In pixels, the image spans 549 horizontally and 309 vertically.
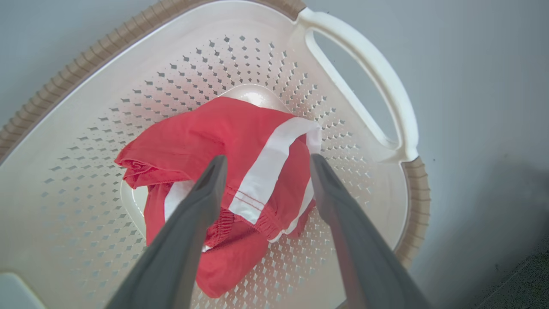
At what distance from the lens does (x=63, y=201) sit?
19.6 cm

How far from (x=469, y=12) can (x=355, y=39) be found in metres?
0.31

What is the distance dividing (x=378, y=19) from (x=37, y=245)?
451 mm

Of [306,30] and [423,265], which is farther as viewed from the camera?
[423,265]

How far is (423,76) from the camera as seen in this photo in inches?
11.45

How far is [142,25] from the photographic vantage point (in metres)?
0.13

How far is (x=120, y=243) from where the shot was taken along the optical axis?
23.2 centimetres

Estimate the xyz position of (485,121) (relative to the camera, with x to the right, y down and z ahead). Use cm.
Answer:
(30.6, -3.9, 29.1)

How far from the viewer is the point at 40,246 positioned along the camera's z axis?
167mm

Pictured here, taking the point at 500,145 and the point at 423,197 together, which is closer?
the point at 423,197

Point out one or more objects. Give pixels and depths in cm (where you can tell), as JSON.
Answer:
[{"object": "red clothes", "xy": [223, 137]}, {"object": "basket", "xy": [172, 59], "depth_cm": 17.1}]

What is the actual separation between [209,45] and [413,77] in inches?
10.79

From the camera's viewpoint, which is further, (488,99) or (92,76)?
(488,99)

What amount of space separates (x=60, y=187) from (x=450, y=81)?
1.578 feet

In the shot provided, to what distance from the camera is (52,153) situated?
172mm

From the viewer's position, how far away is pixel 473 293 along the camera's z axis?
30.5 cm

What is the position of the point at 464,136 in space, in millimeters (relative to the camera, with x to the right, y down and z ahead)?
(274, -17, 293)

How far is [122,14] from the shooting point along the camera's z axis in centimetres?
17.5
